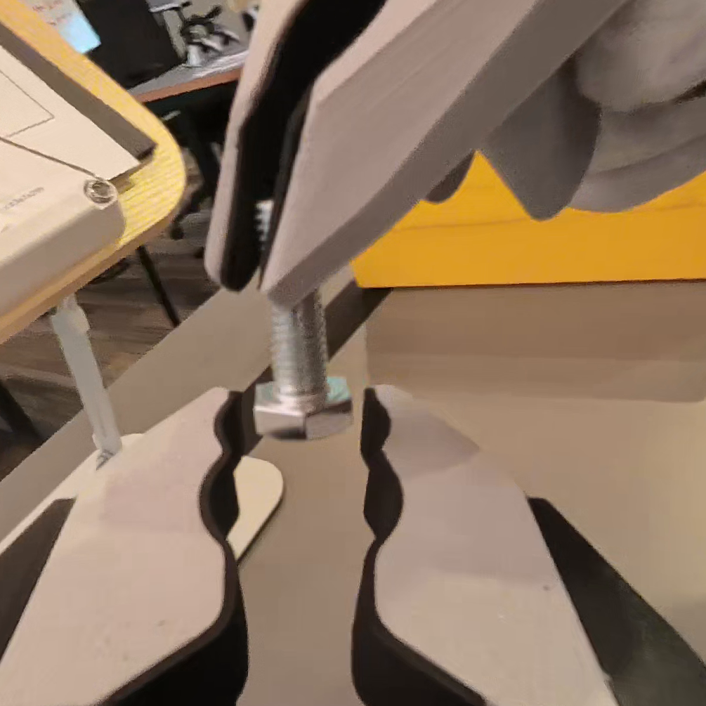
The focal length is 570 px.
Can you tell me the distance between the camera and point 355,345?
43.0 cm

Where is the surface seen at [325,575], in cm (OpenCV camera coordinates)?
(-1.4, 11.0, 26.2)

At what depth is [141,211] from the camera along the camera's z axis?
267mm

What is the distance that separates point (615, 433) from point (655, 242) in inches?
5.81

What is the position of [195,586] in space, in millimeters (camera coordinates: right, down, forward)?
(-21, 32, 71)

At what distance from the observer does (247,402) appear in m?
0.403

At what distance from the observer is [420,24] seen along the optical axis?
77 millimetres

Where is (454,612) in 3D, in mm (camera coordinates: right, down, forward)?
(13, 34, 70)

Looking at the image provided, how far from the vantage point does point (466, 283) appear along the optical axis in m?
0.455

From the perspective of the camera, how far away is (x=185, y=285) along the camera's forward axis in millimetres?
2592

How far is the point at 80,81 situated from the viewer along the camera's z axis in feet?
0.944

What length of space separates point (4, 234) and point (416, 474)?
0.185 meters

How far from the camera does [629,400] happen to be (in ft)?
1.046

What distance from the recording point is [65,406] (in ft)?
6.397
